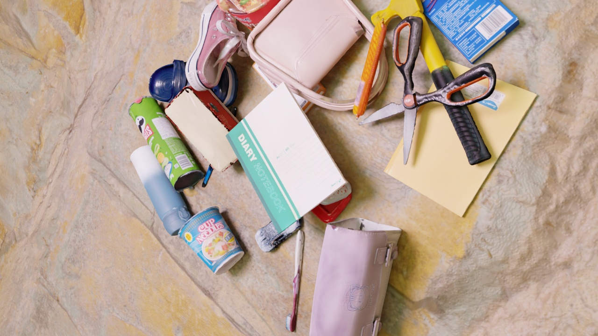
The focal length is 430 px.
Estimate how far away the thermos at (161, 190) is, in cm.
94.9
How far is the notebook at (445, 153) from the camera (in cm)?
66.4
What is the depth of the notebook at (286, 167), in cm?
71.2
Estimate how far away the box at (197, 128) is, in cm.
83.6
